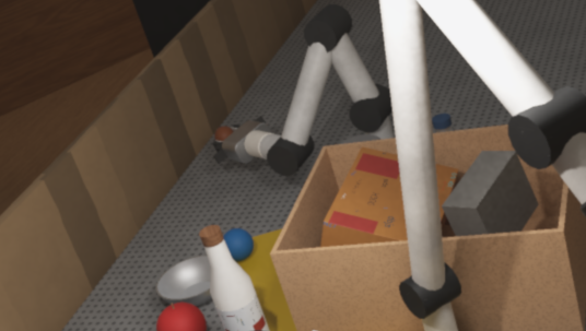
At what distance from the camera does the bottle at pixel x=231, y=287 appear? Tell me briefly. About 1.45 metres from the camera.
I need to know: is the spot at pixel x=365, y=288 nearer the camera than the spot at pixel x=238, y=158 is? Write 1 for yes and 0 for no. 1
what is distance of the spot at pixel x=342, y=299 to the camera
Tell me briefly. The spot at pixel x=342, y=299 sits about 1.47 metres away.
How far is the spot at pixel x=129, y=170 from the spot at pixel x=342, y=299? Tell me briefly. That's roughly 0.69 metres.
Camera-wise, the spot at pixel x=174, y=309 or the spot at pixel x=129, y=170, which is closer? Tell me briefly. The spot at pixel x=174, y=309 is closest.
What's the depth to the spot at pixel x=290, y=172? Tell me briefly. Somewhere near 1.84 metres.
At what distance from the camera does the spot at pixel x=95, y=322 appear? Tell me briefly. Roughly 1.76 metres from the viewpoint.
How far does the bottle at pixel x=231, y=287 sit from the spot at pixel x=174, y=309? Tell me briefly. Best guess: 0.18 metres.
